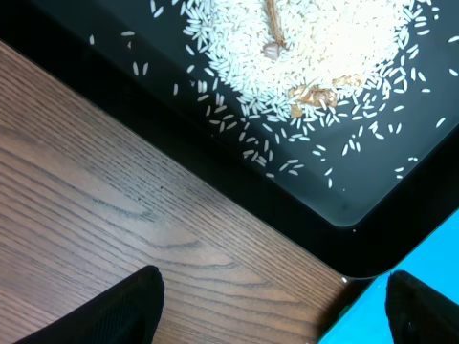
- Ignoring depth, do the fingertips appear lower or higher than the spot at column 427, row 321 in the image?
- higher
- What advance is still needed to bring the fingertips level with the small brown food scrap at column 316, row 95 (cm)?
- 11.0 centimeters
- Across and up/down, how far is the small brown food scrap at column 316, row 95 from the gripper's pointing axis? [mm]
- right: 24 millimeters; up: 34 millimeters
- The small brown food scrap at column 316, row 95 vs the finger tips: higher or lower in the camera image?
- higher
